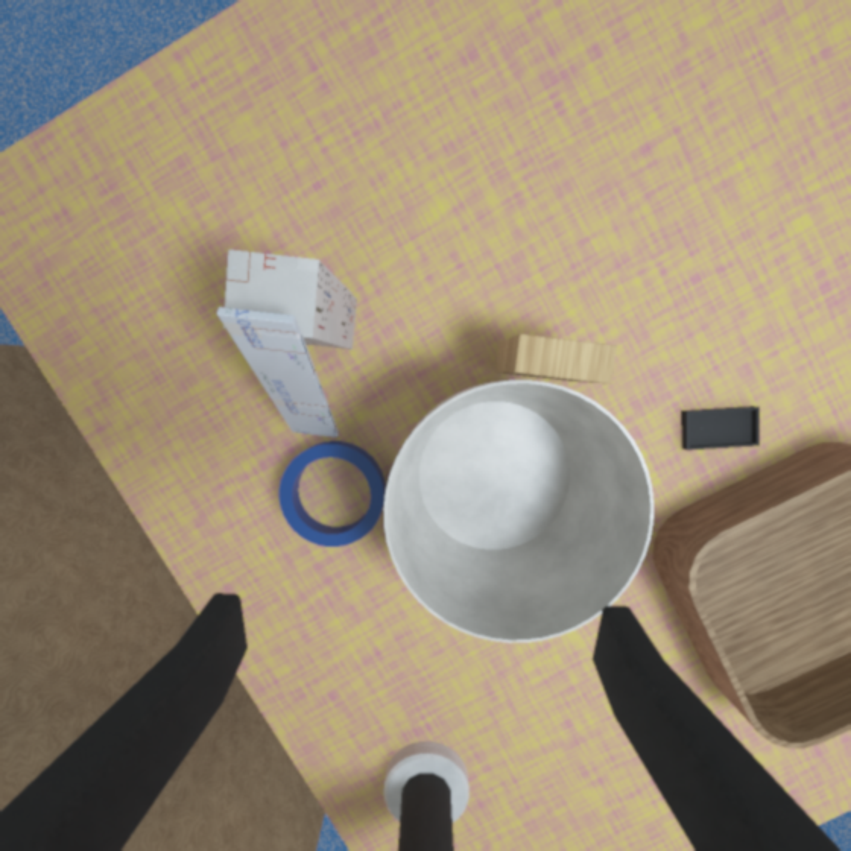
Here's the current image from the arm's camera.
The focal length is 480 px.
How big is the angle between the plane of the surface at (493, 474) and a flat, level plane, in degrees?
0°
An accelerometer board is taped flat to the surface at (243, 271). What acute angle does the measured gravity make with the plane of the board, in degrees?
90°
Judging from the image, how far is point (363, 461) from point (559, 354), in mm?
207 millimeters
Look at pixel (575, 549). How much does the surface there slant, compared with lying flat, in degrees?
78°
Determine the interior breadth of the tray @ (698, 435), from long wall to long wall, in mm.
33 millimeters
